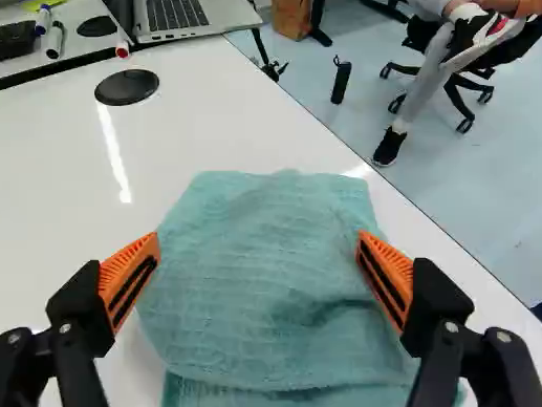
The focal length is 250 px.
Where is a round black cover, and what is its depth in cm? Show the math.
Position in the image: (127, 87)
Opposite edges: (94, 95), (158, 79)
Size in pixels = √((158 − 94)² + (95 − 79)²) = 66 px
Real size ≈ 9.1 cm
Depth = focal length × real size / size in pixels = 250 × 9.1 / 66 = 34.5 cm
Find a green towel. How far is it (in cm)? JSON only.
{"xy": [267, 278], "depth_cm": 14.8}
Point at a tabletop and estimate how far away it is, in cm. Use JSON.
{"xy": [24, 183], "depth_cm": 26.3}
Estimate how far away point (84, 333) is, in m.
0.104
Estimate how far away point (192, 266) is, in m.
0.172
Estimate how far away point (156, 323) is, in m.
0.159
